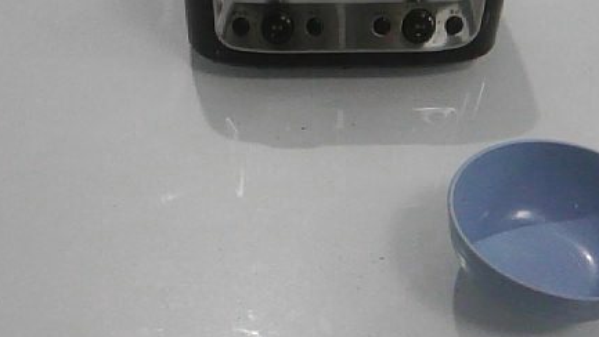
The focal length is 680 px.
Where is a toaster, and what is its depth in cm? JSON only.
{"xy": [259, 8], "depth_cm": 54.9}
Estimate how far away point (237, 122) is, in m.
0.55
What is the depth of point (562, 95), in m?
0.58
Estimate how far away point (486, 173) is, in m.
0.45
